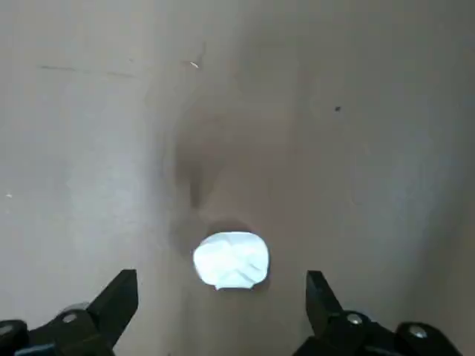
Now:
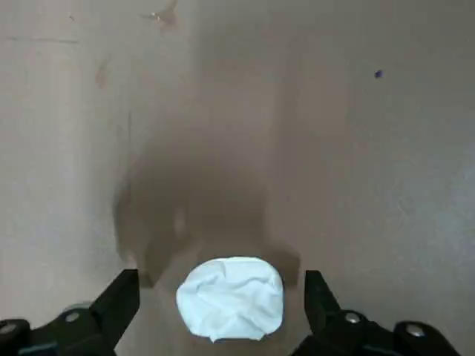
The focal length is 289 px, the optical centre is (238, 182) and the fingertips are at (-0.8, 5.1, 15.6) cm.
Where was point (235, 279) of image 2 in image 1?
[235, 246]
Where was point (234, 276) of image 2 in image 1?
[234, 244]
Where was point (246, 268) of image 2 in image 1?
[242, 239]
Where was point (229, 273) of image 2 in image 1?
[231, 242]
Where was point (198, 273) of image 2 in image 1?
[209, 241]
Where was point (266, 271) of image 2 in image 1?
[256, 241]
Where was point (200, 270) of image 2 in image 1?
[210, 239]
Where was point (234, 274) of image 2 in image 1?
[234, 242]
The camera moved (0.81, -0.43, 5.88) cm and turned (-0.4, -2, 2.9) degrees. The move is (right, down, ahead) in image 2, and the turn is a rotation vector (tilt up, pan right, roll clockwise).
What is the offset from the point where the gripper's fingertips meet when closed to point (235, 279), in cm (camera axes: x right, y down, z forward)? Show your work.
Same point in image 1: (235, 246)
Lens distortion: small
With the camera's turn undone = (235, 246) rotated by (0.4, 2, -2.9) degrees = (248, 244)
Shift in y = 244 − 279 = -35 px
Pixels from centre = 244 − 182 = 62 px
Depth = (focal length × move down − pixels from centre × move ahead) ÷ shift = (289 × (-0.43) − 62 × 5.88) ÷ (-35) = (-124.27 − 364.56) ÷ (-35) = -488.83 ÷ (-35) = 14.0 cm
Right of the camera = (x − centre x) × depth ÷ focal length = (235 − 238) × 14.0 ÷ 289 = -0.1 cm
Down from the camera = (y − centre y) × depth ÷ focal length = (279 − 182) × 14.0 ÷ 289 = 4.7 cm
Offset = (right, down, depth) − fingertips = (-0.1, 4.7, 14.0) − (-0.8, 5.1, 15.6) = (0.7, -0.4, -1.6) cm
Would the fingertips close on that exact spot? yes
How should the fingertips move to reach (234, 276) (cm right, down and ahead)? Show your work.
Same point in image 1: (234, 244)
Lens distortion: small
With the camera's turn undone = (234, 244) rotated by (0.4, 2, -2.9) degrees = (247, 242)
Shift in y = 242 − 276 = -34 px
Pixels from centre = 242 − 182 = 60 px
Depth = (focal length × move down − pixels from centre × move ahead) ÷ shift = (289 × (-0.43) − 60 × 5.88) ÷ (-34) = (-124.27 − 352.8) ÷ (-34) = -477.07 ÷ (-34) = 14.0 cm
Right of the camera = (x − centre x) × depth ÷ focal length = (234 − 238) × 14.0 ÷ 289 = -0.2 cm
Down from the camera = (y − centre y) × depth ÷ focal length = (276 − 182) × 14.0 ÷ 289 = 4.6 cm
Offset = (right, down, depth) − fingertips = (-0.2, 4.6, 14.0) − (-0.8, 5.1, 15.6) = (0.6, -0.5, -1.6) cm
Would the fingertips close on that exact spot? yes
